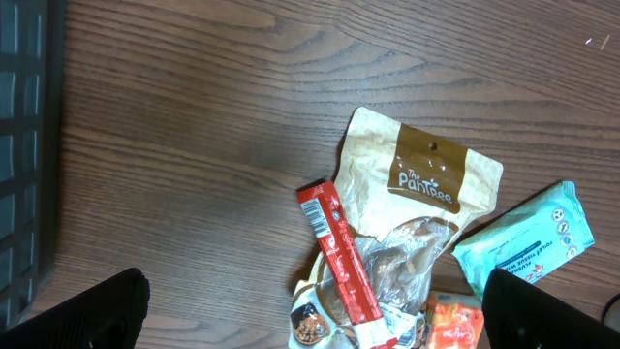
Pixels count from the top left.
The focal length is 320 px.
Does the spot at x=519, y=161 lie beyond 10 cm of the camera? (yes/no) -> Yes.
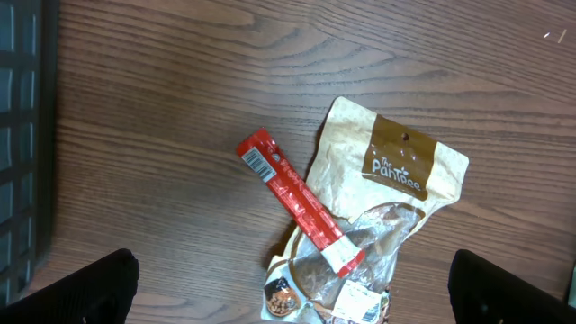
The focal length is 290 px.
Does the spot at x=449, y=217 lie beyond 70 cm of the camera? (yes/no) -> No.
